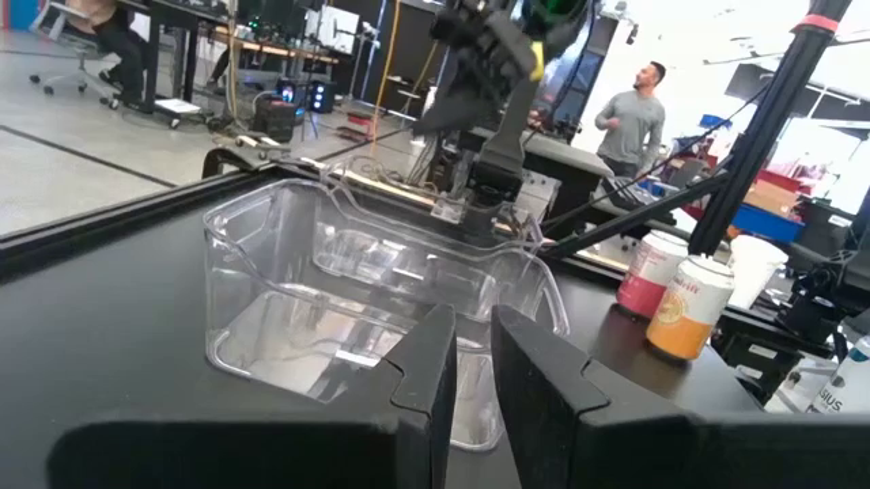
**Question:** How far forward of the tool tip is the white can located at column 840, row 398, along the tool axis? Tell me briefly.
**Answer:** Approximately 17.4 centimetres.

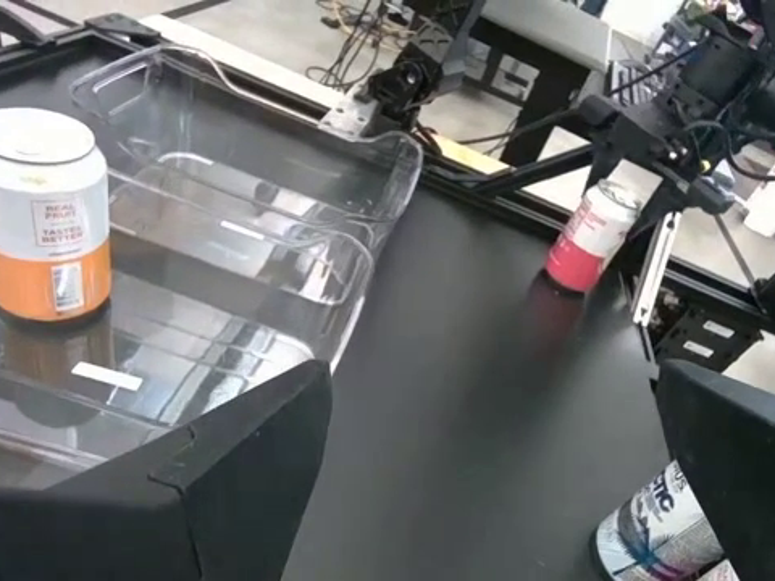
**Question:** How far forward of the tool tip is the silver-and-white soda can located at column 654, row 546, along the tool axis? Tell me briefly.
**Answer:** Approximately 16.1 centimetres.

